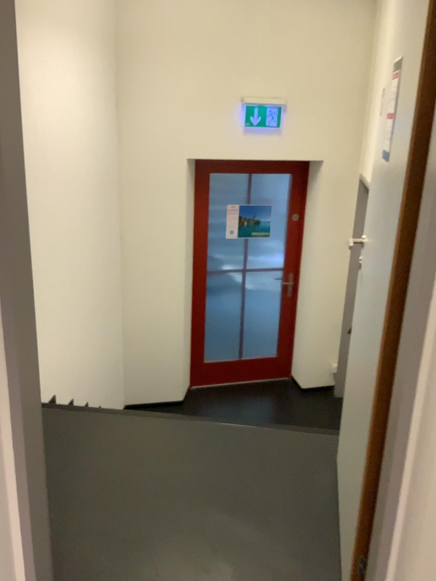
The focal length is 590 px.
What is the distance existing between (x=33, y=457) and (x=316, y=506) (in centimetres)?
123

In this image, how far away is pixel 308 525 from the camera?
2.20m

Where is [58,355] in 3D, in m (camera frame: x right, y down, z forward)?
(-0.98, 0.40, 3.63)

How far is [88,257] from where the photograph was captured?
3847 mm

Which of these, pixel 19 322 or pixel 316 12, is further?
pixel 316 12

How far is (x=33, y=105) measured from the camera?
288 cm

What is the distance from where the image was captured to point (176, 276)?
4.80 meters

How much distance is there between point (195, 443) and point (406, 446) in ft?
5.04

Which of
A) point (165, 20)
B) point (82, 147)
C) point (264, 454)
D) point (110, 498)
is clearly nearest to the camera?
point (110, 498)

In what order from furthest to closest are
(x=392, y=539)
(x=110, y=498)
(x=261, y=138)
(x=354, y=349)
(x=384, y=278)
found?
(x=261, y=138) > (x=110, y=498) > (x=354, y=349) > (x=384, y=278) > (x=392, y=539)

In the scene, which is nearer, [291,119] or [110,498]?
[110,498]

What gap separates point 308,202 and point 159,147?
136cm

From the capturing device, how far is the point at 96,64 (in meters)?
3.81

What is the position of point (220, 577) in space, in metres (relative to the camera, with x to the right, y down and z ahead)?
(0.01, 0.95, 1.94)

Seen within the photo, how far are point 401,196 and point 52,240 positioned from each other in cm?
240

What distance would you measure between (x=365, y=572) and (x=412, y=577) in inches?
14.7

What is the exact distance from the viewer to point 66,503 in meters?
2.28

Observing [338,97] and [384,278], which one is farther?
[338,97]

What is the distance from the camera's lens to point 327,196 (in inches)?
195

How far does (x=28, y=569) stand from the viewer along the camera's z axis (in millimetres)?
1632

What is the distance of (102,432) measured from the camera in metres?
2.80

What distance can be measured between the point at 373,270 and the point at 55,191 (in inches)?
82.2

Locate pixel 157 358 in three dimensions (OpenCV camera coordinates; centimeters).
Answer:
(-51, 57, 494)
